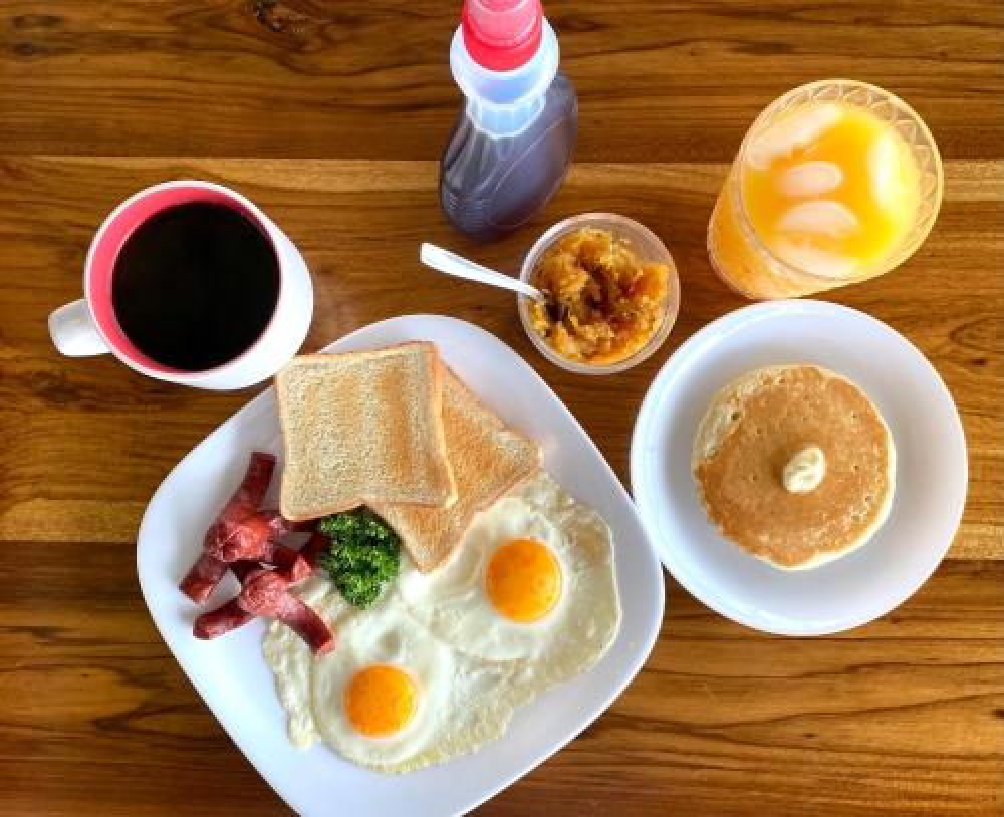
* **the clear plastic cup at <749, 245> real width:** 3.6 in
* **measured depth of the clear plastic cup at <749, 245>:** 25.7 in
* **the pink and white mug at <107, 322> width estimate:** 4.6 in
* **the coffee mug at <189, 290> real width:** 4.7 in
